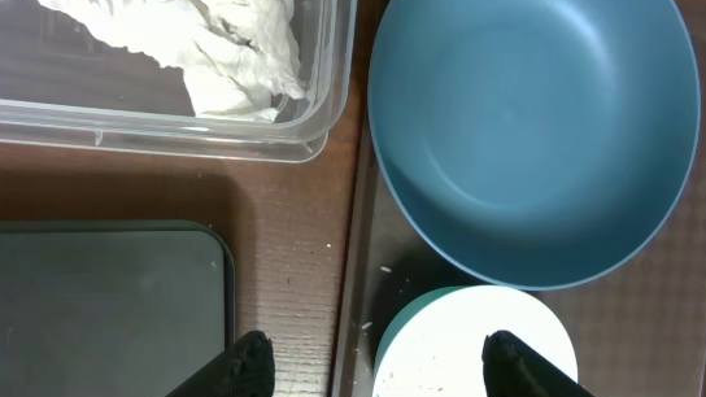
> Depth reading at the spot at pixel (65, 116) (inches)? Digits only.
9.0
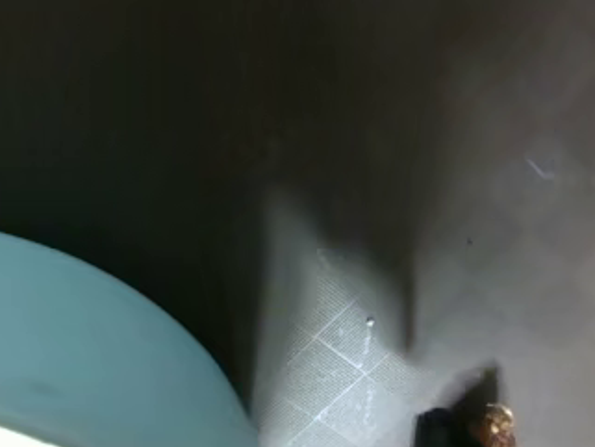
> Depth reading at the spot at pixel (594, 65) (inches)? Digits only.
3.4
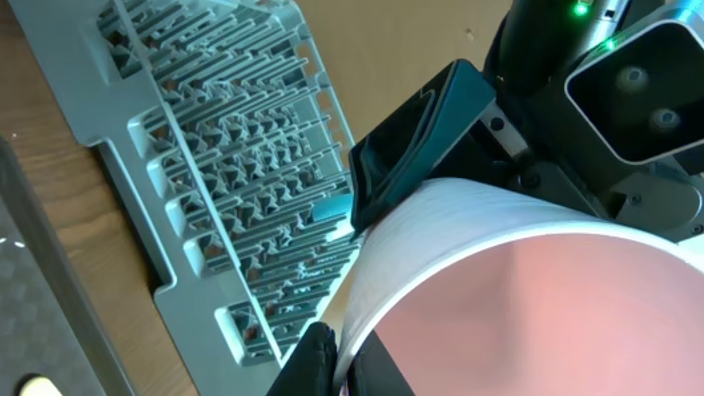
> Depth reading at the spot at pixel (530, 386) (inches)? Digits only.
4.9
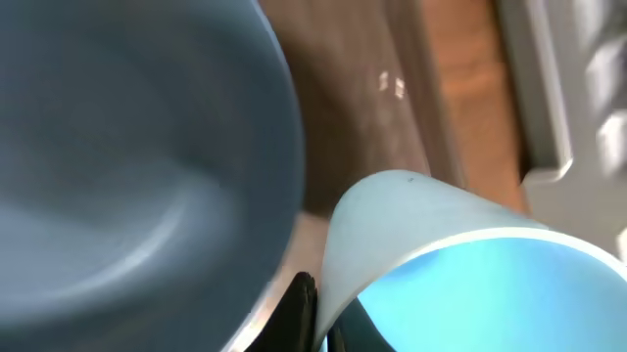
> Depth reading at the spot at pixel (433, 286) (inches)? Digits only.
4.9
